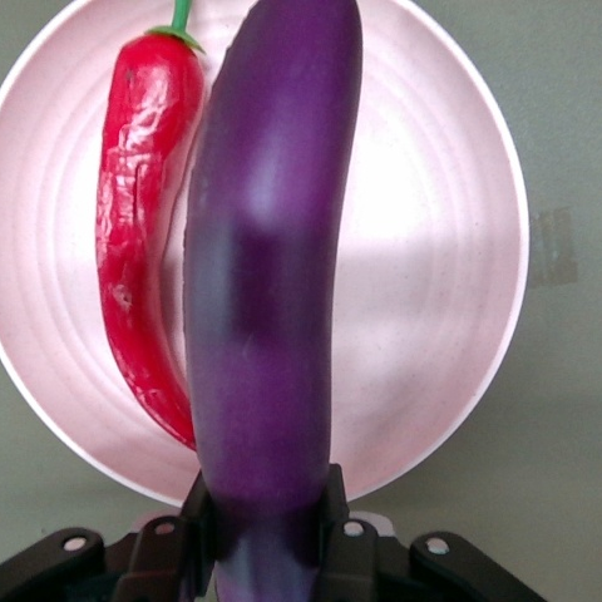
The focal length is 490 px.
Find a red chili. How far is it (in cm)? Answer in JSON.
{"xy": [141, 250], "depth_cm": 17.8}
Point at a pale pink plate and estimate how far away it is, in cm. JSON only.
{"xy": [422, 276], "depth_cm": 18.3}
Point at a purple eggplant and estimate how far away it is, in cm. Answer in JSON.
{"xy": [272, 250], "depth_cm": 9.0}
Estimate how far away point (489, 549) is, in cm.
20.3
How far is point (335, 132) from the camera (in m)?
0.089
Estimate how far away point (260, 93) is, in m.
0.086
